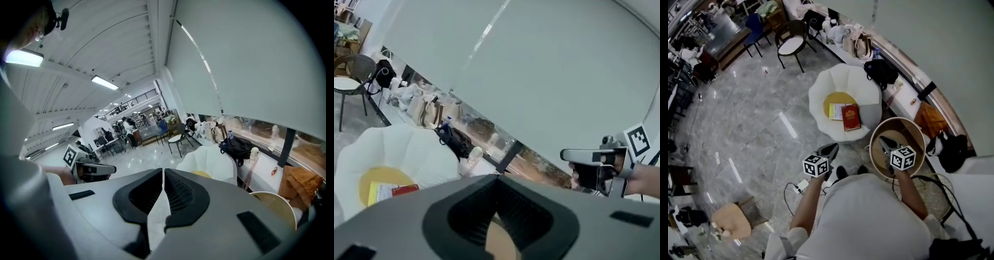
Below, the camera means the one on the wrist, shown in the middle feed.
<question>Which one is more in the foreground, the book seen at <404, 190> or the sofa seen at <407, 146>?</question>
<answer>Closer: the book</answer>
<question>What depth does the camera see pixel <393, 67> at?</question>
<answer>Its depth is about 141.7 cm.</answer>
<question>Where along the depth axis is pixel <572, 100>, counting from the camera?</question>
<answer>96.3 cm.</answer>
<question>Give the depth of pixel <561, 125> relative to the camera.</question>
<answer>It's about 101.7 cm away.</answer>
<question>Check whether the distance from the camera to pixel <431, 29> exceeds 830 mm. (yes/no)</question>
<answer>Yes.</answer>
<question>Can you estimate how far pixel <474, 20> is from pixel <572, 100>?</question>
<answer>That's roughly 121.8 cm.</answer>
